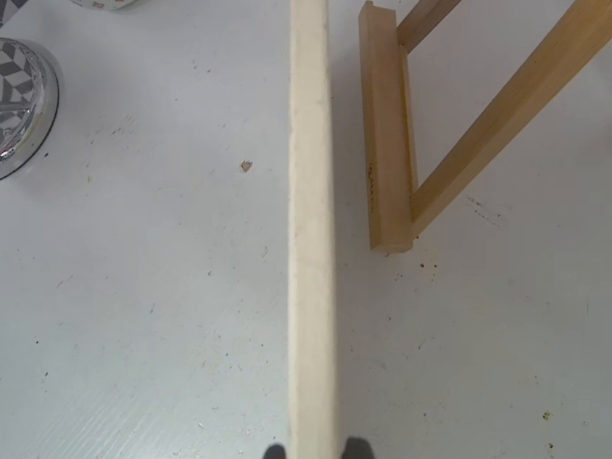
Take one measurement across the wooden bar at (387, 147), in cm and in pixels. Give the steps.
True size ≈ 19.5 cm
Edge pixels: (381, 8), (393, 251)
Size in pixels = sqrt((393 - 381)^2 + (251 - 8)^2) = 243 px
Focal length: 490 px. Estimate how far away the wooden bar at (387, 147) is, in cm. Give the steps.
Depth = focal length * true size / size in pixels = 490 * 19.5 / 243 = 39.3 cm
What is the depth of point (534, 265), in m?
0.368
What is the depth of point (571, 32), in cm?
20.8
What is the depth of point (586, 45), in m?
0.204
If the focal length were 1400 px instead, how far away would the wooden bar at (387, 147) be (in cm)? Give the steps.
Depth = focal length * true size / size in pixels = 1400 * 19.5 / 243 = 112.3 cm
